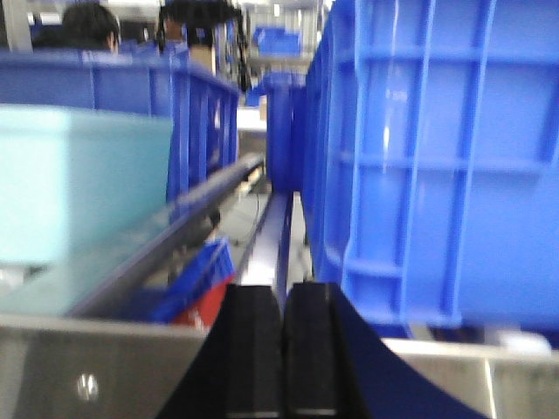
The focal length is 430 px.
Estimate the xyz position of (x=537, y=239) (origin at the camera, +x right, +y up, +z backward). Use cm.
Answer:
(13.5, -2.3, -22.8)

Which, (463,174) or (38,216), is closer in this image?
(463,174)

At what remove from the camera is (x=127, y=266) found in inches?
10.12

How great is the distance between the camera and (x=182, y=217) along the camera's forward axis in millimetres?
391

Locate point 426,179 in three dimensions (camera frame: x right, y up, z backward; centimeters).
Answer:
(7.6, 0.9, -22.5)

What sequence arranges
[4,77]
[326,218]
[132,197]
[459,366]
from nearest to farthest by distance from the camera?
1. [459,366]
2. [326,218]
3. [132,197]
4. [4,77]

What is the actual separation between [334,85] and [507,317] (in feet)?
0.524

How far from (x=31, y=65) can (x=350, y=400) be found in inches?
20.90

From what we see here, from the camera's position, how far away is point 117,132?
1.155 ft

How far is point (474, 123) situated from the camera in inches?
8.37

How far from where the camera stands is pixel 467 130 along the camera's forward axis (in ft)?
0.711

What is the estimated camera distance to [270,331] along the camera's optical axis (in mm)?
90

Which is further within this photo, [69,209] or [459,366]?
[69,209]

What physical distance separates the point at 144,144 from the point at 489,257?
31.5cm

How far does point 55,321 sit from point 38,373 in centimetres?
2.0

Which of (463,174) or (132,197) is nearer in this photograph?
(463,174)

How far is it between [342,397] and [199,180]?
1.803ft

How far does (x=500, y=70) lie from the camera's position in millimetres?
211

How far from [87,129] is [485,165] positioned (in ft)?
0.833

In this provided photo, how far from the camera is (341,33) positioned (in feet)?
0.754

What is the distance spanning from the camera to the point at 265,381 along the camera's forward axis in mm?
76

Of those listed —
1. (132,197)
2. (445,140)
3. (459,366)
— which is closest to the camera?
(459,366)

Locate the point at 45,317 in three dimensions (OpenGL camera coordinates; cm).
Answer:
(-10.2, -5.3, -19.1)
